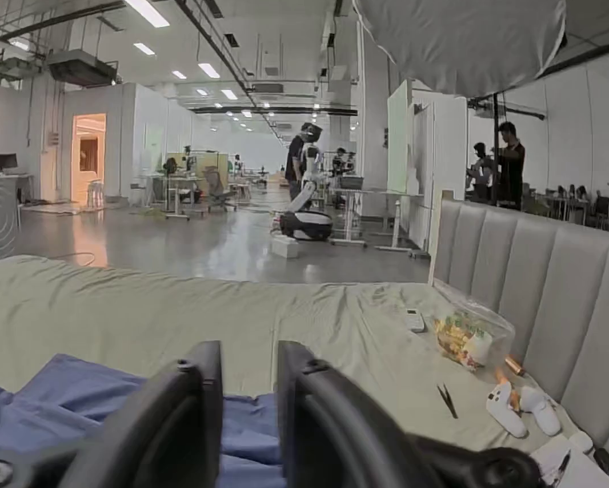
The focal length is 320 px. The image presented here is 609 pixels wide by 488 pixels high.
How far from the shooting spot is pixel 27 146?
547.1cm

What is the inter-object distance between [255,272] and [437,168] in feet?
7.21

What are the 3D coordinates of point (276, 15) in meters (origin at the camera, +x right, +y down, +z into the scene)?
(-0.505, -5.556, 6.596)

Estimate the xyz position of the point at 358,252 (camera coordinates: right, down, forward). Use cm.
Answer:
(65.1, 10.1, 389.0)

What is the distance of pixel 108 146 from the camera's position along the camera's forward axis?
20.801 feet

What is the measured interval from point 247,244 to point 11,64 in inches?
275.37

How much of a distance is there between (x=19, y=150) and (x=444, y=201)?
8.63 meters

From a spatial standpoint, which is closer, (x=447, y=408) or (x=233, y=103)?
(x=447, y=408)

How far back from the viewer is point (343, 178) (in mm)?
4294

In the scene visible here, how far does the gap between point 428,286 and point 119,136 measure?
24.391 feet

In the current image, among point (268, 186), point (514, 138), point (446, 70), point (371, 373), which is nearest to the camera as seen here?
point (371, 373)

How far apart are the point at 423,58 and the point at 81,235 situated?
446.4 cm

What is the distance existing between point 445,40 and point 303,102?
7.22 m

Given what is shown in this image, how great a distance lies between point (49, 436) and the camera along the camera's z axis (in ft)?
1.13

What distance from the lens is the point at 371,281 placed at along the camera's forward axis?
111.23 inches

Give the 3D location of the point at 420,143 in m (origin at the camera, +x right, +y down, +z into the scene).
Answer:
(1.533, -1.253, 3.936)

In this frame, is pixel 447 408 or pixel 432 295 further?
pixel 432 295

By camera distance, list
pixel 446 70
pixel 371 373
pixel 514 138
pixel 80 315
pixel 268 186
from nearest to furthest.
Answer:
pixel 371 373 < pixel 80 315 < pixel 446 70 < pixel 514 138 < pixel 268 186

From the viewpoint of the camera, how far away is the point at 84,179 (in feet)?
21.32

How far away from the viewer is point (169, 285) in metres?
1.13

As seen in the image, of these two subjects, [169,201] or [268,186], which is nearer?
[169,201]

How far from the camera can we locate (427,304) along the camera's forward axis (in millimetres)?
1082

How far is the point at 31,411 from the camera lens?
0.38m
